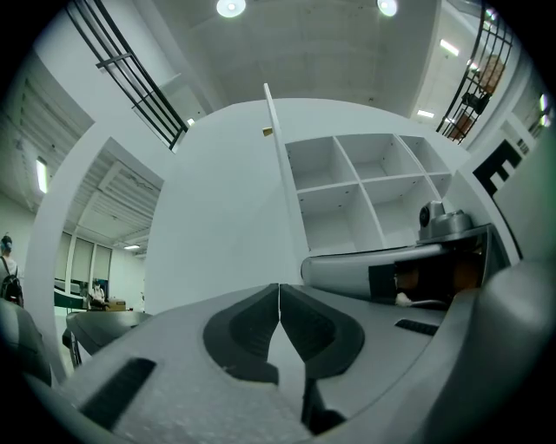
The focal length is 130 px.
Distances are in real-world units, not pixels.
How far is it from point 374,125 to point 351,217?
108.1 cm

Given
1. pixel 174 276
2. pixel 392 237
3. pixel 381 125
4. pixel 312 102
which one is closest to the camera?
pixel 392 237

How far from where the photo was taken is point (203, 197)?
91.0 centimetres

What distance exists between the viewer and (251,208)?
78.4 centimetres

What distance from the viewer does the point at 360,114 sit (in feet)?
3.244

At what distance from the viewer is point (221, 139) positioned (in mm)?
1185

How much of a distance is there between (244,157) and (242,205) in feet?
1.515

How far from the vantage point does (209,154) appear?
111.7 centimetres

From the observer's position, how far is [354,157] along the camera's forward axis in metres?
0.709

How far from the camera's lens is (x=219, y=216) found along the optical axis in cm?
81.3

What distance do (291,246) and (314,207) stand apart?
0.749 ft

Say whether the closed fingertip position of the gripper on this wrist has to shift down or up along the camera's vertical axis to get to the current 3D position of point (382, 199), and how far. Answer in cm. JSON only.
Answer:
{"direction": "up", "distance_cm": 17.1}

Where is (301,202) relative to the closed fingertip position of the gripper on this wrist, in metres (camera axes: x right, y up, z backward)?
(0.087, 0.134, -0.445)

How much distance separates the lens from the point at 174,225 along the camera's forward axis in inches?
34.64

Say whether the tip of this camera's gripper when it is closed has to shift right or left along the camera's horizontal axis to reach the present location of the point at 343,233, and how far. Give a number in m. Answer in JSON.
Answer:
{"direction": "right", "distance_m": 0.321}

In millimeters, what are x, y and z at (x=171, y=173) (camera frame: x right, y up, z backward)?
(-1199, 530, -1177)

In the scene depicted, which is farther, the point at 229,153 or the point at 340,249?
the point at 229,153

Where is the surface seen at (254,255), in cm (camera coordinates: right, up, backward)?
(-13.2, -18.4, -67.7)

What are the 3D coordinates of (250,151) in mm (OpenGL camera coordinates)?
(-234, 580, -997)

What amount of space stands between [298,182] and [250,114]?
125.6cm

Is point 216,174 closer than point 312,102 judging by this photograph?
Yes

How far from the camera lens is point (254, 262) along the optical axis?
66.3cm

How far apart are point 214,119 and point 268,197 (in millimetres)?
1753

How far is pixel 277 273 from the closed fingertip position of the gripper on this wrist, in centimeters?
55.1

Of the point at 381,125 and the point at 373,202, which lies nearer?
the point at 373,202

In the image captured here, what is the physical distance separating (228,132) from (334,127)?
1.078m

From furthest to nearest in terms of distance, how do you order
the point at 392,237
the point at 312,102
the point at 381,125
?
the point at 312,102 > the point at 381,125 > the point at 392,237
